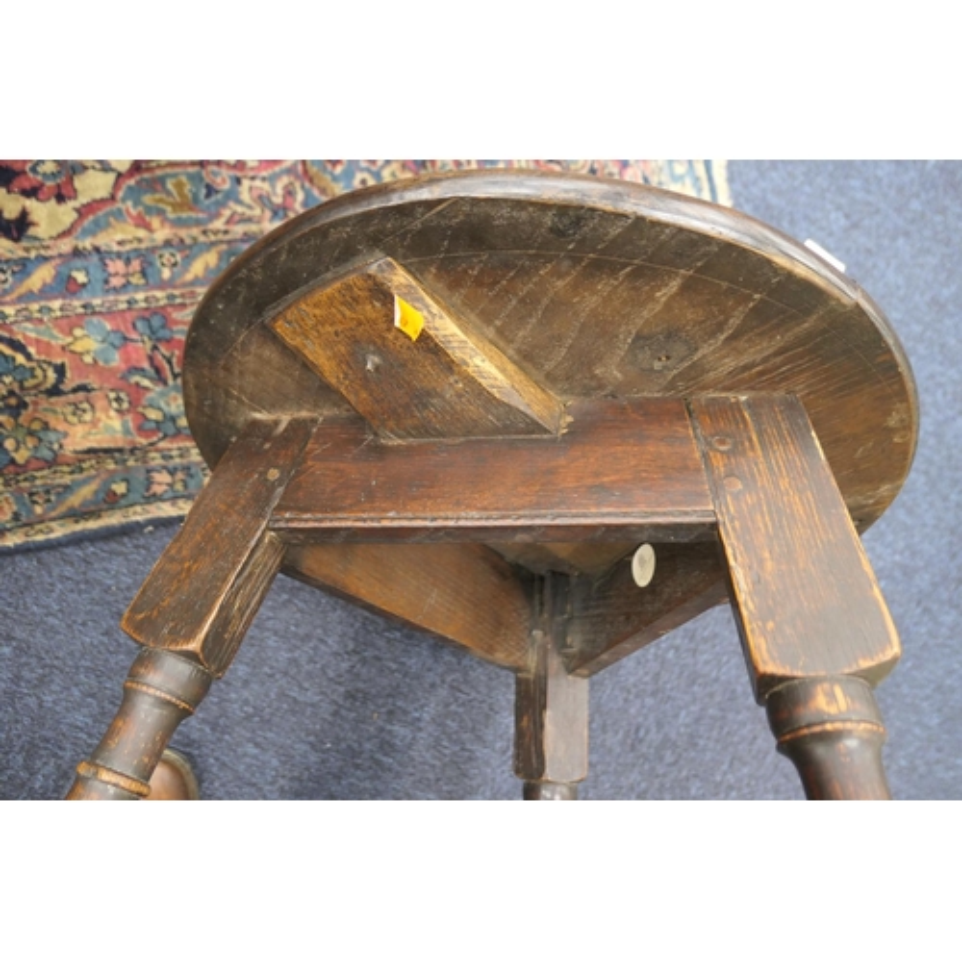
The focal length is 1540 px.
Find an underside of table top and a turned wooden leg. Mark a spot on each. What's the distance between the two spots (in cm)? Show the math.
Underside of table top: at (555, 322), depth ≈ 82.1 cm
Turned wooden leg: at (799, 591), depth ≈ 77.8 cm
Offset in the image plane ≈ 18.6 cm
Depth offset = 82.1 − 77.8 = 4.3 cm
Distance = √(offset in the image plane² + depth offset²) = √(18.6² + 4.3²) = 19.1 cm
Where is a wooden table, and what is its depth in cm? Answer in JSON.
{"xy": [537, 455], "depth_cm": 85.7}
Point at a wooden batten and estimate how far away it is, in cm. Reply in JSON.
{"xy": [412, 360], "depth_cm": 83.2}
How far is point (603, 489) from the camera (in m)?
0.83
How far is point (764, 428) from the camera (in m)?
0.84
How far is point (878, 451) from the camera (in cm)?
89.6
